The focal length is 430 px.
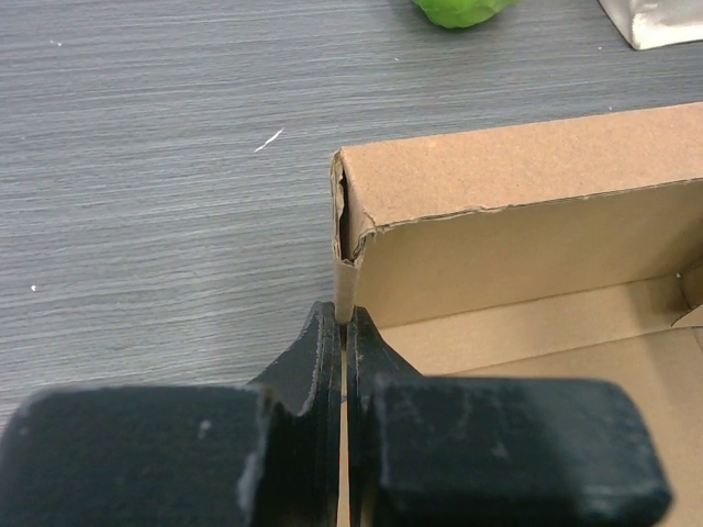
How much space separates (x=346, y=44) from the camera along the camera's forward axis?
312 mm

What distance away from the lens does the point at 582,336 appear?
0.748ft

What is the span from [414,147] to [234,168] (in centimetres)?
17.6

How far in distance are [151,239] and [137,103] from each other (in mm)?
104

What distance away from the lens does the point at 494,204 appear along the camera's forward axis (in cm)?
11.3

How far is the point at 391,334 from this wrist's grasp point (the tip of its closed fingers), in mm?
81

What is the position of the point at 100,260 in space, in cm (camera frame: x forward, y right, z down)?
(24.2, -14.2, -0.3)

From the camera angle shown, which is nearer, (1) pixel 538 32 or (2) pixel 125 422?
(2) pixel 125 422

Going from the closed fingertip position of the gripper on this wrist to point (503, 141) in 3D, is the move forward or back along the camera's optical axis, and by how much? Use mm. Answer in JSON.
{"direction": "back", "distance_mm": 26}

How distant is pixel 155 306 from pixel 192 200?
6.8 cm

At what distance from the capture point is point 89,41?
306mm

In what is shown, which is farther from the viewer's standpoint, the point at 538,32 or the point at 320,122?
the point at 538,32

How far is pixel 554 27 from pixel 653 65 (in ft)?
0.25

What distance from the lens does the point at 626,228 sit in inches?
7.06

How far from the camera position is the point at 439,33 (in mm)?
319

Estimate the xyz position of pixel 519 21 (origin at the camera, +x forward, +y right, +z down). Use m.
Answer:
(0.327, 0.127, -0.187)

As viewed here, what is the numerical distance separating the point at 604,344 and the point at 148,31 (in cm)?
36.3

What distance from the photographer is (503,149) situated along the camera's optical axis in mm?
121

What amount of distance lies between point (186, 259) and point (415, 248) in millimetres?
144

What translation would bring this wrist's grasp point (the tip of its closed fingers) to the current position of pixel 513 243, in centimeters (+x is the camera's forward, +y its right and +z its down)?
(2.2, 6.7, -2.7)

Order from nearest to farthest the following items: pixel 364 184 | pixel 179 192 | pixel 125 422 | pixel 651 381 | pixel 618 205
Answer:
pixel 125 422 < pixel 364 184 < pixel 618 205 < pixel 651 381 < pixel 179 192

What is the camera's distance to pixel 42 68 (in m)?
0.29

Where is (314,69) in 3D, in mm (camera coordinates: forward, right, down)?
(301, -27, -138)

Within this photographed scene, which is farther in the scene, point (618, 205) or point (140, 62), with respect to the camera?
point (140, 62)

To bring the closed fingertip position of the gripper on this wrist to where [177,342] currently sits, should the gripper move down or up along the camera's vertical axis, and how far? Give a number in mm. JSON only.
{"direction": "down", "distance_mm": 22}

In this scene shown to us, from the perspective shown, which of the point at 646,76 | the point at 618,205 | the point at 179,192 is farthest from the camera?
the point at 646,76

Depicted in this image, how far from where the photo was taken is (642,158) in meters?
0.12
